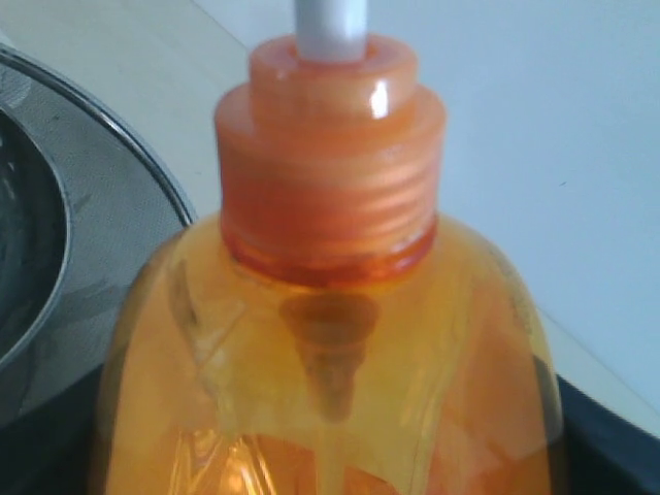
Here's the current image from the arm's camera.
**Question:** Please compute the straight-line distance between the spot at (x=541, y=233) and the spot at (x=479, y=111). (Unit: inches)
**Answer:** 4.4in.

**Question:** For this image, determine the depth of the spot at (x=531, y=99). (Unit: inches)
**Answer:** 13.3in.

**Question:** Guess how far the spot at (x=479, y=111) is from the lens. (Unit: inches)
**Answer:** 14.1in.

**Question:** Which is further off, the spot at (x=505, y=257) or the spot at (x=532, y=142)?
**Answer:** The spot at (x=505, y=257).

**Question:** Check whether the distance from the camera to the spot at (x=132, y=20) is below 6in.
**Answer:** No.

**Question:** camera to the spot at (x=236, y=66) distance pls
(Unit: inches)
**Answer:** 15.2in.

